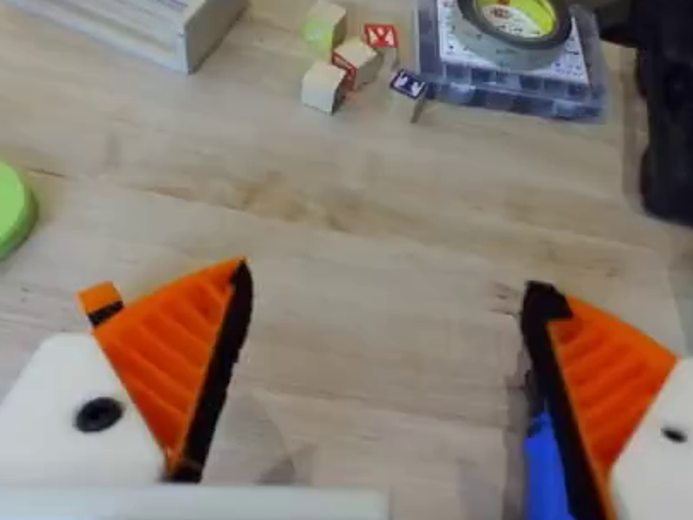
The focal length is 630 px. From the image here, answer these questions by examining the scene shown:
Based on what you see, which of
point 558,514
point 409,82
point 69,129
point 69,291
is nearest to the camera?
point 558,514

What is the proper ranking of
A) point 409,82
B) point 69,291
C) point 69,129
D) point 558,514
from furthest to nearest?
point 409,82 → point 69,129 → point 69,291 → point 558,514

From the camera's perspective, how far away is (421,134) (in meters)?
0.564

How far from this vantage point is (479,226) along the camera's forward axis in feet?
1.717

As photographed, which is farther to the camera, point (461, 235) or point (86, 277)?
point (461, 235)

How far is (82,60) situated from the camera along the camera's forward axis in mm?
546

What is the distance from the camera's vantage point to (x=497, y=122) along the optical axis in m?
0.586

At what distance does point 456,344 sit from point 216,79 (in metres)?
0.312

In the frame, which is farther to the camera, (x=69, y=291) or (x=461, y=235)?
(x=461, y=235)

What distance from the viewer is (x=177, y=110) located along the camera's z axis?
53.5 centimetres

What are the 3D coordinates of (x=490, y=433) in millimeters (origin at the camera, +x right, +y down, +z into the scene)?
(101, 122, 435)

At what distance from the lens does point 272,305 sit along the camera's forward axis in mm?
459

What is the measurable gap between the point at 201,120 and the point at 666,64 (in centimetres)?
44.2

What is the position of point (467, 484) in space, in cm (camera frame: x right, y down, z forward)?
(8.1, 15.0, 41.6)

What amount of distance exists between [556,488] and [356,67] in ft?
1.230

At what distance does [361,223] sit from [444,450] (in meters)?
0.187

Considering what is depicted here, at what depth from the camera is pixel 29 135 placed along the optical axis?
0.500 meters

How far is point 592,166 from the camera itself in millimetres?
577

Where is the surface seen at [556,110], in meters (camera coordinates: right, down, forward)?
(0.202, -0.144, 0.588)

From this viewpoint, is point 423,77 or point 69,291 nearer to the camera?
point 69,291

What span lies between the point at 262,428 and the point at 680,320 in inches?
13.73

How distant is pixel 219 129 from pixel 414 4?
0.783 feet

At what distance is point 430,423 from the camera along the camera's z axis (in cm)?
43.3
